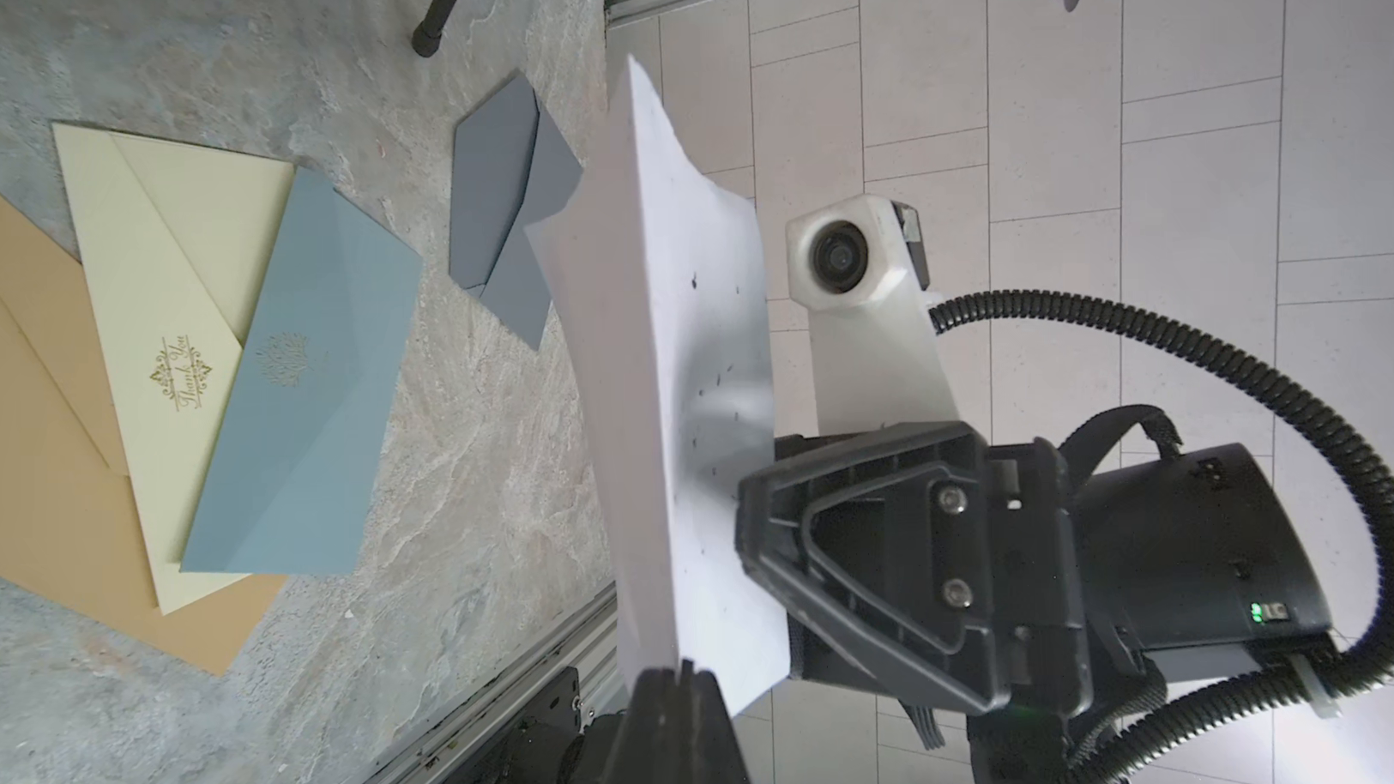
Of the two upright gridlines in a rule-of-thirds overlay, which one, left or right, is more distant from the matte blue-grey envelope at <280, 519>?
Right

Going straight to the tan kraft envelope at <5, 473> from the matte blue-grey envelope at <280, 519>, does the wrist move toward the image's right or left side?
Left

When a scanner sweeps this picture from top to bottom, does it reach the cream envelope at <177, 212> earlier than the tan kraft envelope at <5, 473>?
Yes

